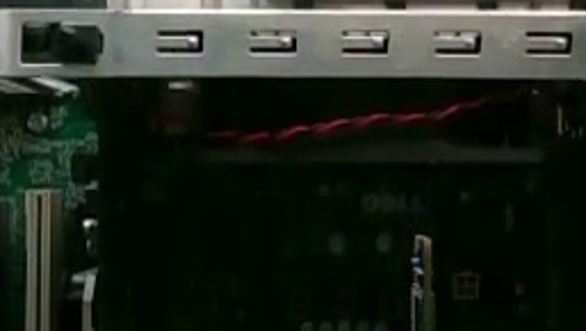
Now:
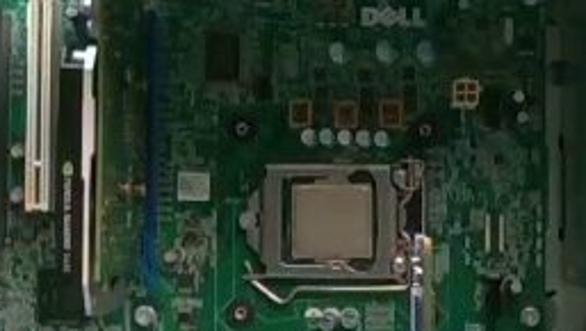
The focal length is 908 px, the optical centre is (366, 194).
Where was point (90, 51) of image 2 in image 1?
[89, 275]
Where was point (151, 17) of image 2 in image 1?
[151, 207]
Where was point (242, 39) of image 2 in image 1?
[242, 227]
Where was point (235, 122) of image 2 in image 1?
[235, 310]
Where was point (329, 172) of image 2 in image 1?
out of view
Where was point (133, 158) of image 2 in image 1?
out of view
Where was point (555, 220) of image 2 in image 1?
out of view
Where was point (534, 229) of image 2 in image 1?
out of view
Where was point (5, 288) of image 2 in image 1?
out of view
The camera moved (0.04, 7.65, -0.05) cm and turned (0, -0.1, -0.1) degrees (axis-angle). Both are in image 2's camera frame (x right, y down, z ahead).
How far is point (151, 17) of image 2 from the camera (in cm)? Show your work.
Match in image 1: (151, 207)
Lens distortion: small
With the camera's turn undone = (151, 207) rotated by (0, 0.1, 0.1) degrees = (153, 207)
Shift in y = 207 − 17 = 190 px
Pixels from centre = 207 − 194 = 13 px
Depth = (focal length × move down − pixels from centre × move ahead) / shift = (908 × 7.65 − 13 × (-0.05)) / 190 = (6946.2 − (-0.65)) / 190 = 6946.85 / 190 = 36.6 cm
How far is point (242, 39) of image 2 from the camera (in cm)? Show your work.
Match in image 1: (242, 227)
Lens distortion: small
With the camera's turn undone = (242, 227) rotated by (0, 0.1, 0.1) degrees = (244, 227)
Shift in y = 227 − 39 = 188 px
Pixels from centre = 227 − 194 = 33 px
Depth = (focal length × move down − pixels from centre × move ahead) / shift = (908 × 7.65 − 33 × (-0.05)) / 188 = (6946.2 − (-1.65)) / 188 = 6947.85 / 188 = 37.0 cm
